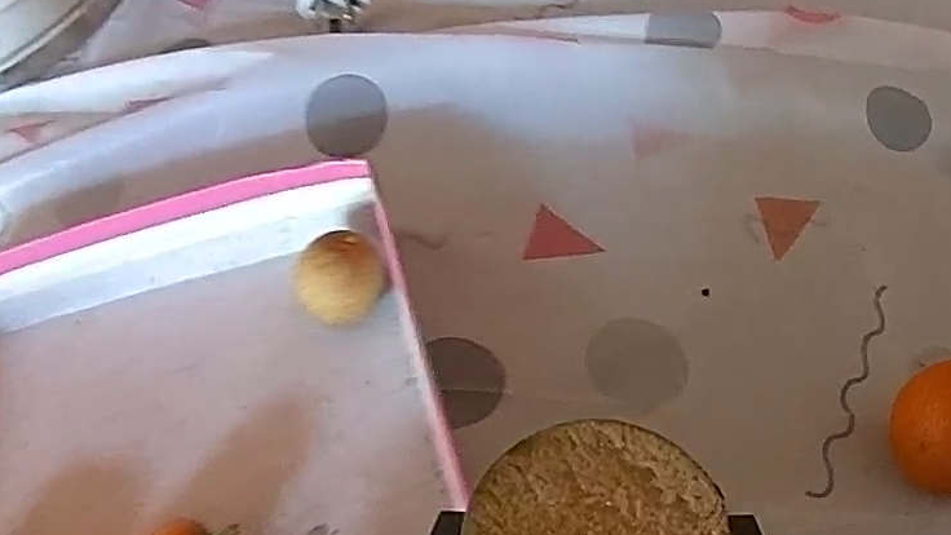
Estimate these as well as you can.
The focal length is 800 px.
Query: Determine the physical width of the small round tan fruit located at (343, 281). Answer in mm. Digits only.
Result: 26
